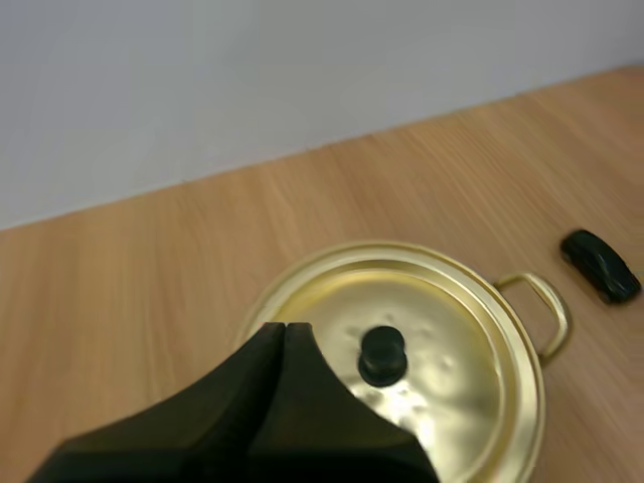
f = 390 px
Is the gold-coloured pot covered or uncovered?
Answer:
Covered with its lid
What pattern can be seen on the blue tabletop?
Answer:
The tabletop is not blue; it is brown with a wood grain.
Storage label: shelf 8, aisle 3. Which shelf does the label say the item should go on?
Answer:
The label says it should go on shelf 8.
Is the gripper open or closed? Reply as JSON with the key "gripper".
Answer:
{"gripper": "closed"}
I want to know how far the spot at column 601, row 264 is from the camera.
Answer:
approximately 31.0 cm
